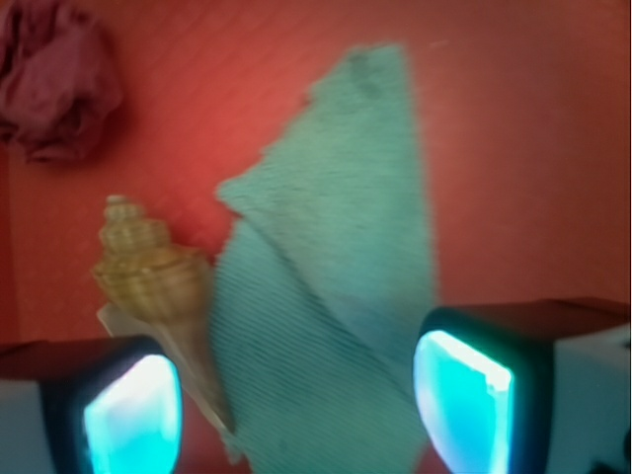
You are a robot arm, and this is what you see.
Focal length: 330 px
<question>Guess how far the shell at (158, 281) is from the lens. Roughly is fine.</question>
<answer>8 cm</answer>
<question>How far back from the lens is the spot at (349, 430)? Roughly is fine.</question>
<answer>11 cm</answer>
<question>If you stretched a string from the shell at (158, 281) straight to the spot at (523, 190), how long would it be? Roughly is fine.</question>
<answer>11 cm</answer>
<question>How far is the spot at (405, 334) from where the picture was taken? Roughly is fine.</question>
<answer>10 cm</answer>
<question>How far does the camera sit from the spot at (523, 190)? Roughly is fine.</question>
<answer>10 cm</answer>
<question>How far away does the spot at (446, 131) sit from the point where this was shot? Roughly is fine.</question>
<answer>10 cm</answer>
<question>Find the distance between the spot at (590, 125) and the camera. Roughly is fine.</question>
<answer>10 cm</answer>
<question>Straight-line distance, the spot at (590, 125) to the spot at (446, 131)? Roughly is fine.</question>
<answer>5 cm</answer>
